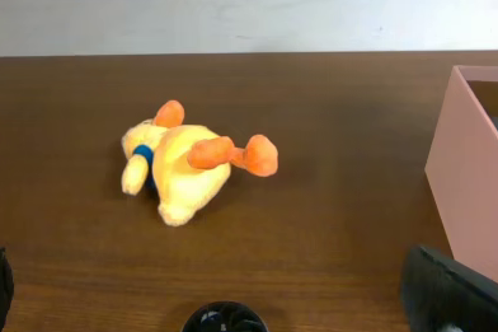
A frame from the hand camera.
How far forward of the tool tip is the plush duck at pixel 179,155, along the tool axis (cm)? around 20.4 centimeters
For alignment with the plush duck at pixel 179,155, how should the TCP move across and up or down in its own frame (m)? 0.022 meters left / 0.091 meters down
